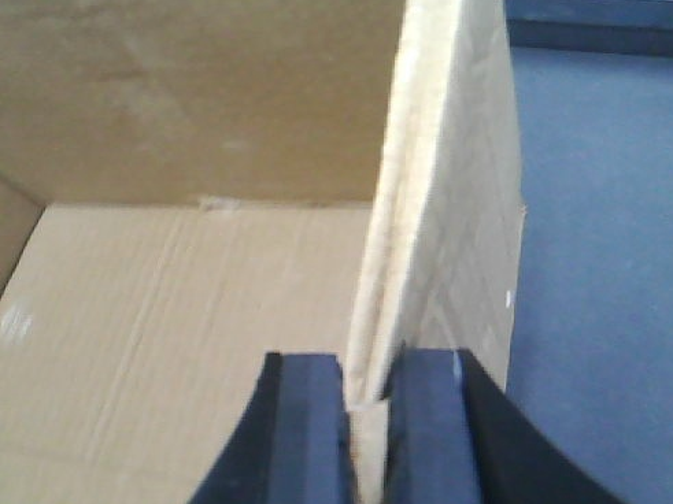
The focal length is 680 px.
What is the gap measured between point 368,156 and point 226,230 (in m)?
0.109

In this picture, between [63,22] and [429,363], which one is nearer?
[429,363]

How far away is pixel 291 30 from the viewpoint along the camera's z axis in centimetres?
26.9

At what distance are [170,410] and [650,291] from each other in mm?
432

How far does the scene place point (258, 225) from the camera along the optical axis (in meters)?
0.399

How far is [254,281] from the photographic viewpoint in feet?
1.222

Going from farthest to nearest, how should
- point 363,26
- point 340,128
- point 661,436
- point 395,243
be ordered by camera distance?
point 661,436, point 340,128, point 363,26, point 395,243

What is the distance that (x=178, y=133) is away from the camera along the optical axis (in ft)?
1.137

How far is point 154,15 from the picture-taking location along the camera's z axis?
0.275 meters

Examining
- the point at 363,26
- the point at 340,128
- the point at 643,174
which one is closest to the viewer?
the point at 363,26

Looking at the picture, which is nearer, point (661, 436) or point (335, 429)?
point (335, 429)

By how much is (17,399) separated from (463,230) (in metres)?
0.311

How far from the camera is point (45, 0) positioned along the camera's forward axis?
0.278 meters

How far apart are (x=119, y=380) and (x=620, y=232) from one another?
1.562 feet

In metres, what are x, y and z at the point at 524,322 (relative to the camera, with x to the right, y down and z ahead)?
(0.163, 0.061, 0.589)

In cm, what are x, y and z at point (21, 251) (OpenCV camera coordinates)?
(-21.3, -0.1, 47.1)

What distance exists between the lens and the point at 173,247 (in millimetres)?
416

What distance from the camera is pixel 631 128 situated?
71.9cm

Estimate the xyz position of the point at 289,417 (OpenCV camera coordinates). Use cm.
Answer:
(-0.6, 2.3, 9.5)

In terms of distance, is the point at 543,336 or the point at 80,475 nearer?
the point at 80,475

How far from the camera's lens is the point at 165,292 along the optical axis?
0.392m

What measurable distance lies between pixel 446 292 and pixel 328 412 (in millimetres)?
63

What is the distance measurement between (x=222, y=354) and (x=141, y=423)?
0.167ft
